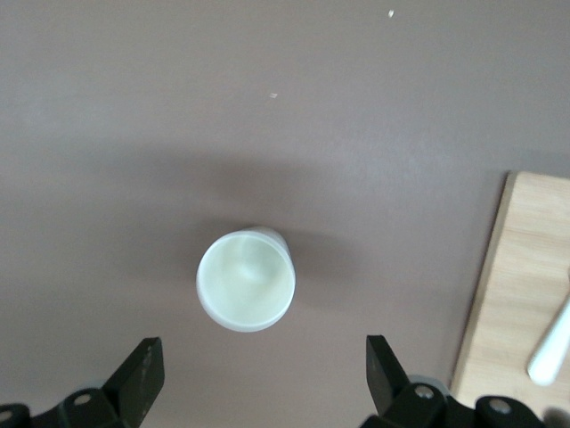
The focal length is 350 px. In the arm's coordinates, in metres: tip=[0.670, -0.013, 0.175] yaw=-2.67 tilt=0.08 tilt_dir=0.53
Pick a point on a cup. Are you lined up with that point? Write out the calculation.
Cup: pixel (246, 271)
Where the gripper would land: (288, 254)
Offset right in the picture ≈ -0.042 m
Offset up in the picture ≈ -0.016 m
Picture right, in the arm's axes = (cos(yaw), sin(yaw)) = (cos(-2.67), sin(-2.67)) = (-0.891, -0.454)
Picture up, in the arm's axes = (-sin(yaw), cos(yaw)) = (0.454, -0.891)
Move = offset right × picture right + offset up × picture up = -0.042 × (-0.891, -0.454) + (-0.016) × (0.454, -0.891) = (0.030, 0.033) m
New position = tip + move = (0.670, -0.013) + (0.030, 0.033) = (0.700, 0.020) m
Distance to move = √(0.030² + 0.033²) = 0.045 m
Lined up (within 0.02 m)? 0.045 ≥ 0.02, so no
